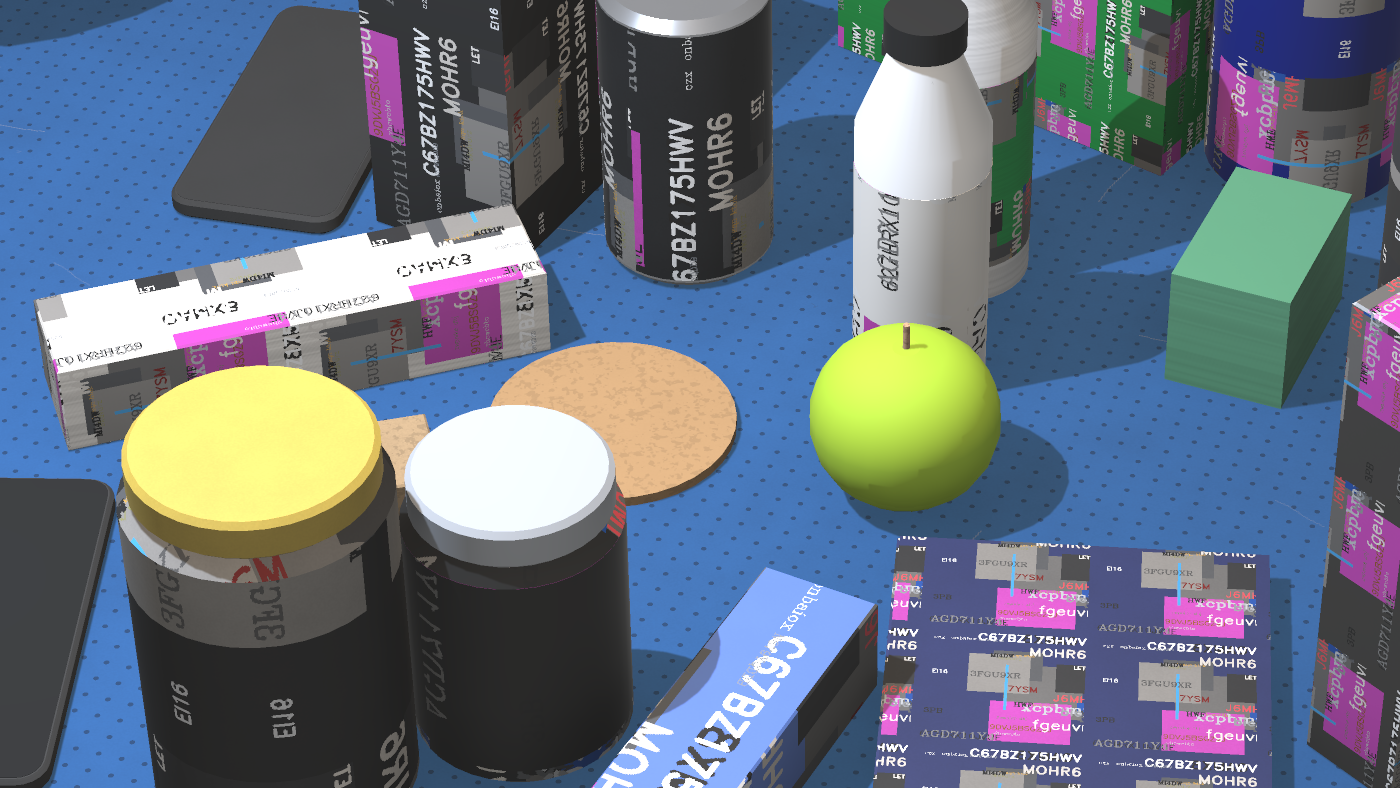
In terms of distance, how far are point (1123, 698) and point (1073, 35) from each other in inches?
13.61

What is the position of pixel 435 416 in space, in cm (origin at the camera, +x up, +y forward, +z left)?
(-0.8, 151.1, 9.8)

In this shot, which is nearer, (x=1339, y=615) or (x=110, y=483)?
(x=1339, y=615)

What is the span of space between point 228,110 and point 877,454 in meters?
0.370

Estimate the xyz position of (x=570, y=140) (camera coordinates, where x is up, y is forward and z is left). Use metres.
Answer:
(0.099, 1.588, 0.051)

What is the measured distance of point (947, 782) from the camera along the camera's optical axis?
1337mm

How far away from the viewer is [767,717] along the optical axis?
1.324 meters

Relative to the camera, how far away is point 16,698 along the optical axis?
1.382 m

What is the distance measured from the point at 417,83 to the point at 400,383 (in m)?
0.117

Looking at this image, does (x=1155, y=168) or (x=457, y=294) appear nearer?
(x=457, y=294)

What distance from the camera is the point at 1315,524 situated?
1.453m

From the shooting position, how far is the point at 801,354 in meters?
1.536

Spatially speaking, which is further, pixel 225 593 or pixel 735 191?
pixel 735 191

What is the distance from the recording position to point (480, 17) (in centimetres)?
151.4

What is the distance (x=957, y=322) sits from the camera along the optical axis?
149.1 cm

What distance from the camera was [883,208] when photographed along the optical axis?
4.792 feet

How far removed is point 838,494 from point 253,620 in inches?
11.31
